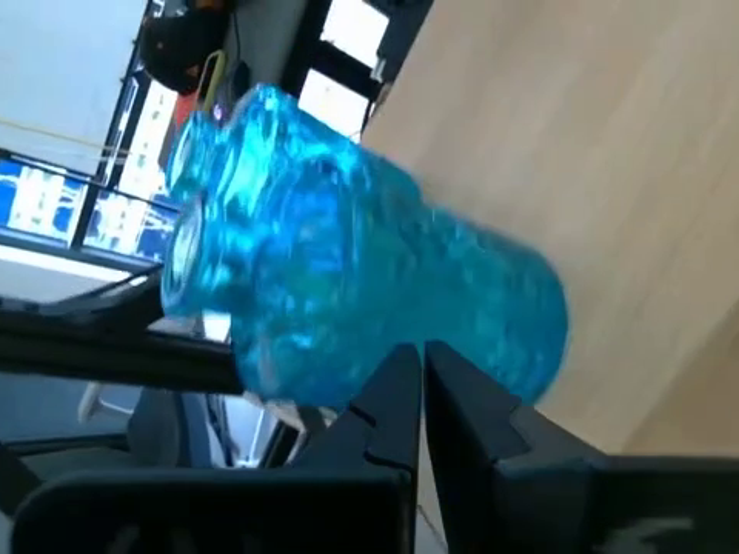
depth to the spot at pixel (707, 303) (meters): 0.122
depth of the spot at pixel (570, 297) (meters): 0.153
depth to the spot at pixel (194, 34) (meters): 0.909
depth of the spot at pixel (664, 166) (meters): 0.139
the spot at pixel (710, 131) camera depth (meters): 0.131
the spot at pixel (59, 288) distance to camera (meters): 2.941
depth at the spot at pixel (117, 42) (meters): 2.402
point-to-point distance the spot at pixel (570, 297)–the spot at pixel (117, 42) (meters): 2.833
